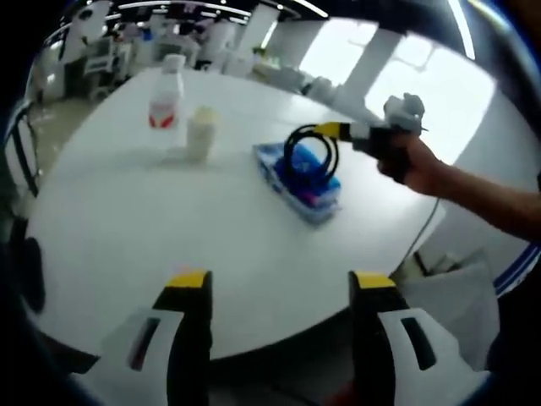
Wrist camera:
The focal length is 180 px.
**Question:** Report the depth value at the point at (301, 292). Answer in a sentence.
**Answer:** The distance from the camera to the point at (301, 292) comes out to 21 cm.

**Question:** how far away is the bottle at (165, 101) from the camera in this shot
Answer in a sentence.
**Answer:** Seen from the camera, the bottle at (165, 101) lies at a depth of 19 cm.

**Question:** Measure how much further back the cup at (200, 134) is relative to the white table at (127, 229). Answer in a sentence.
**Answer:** Behind the white table at (127, 229), at a greater camera distance, sits the cup at (200, 134), by 9 cm.

